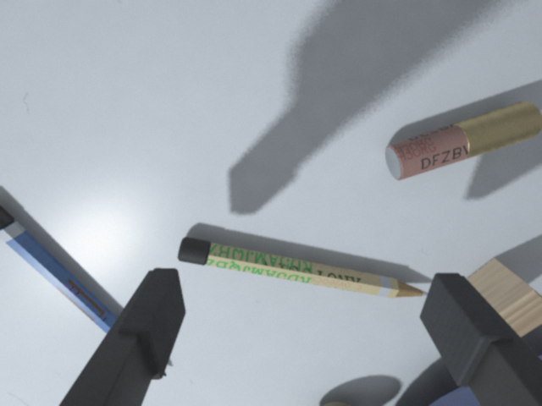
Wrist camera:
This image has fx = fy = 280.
the battery seen at [463, 139] lateral offset from the fingertips ... Right 6 centimeters.
the block seen at [509, 296] horizontal side vs hand ... Right.
tool tip to the pencil seen at [292, 269] ... 3 centimeters.
tool tip to the pencil seen at [54, 271] ... 11 centimeters.
claw tip to the spot at [538, 156] distance ... 12 centimeters.
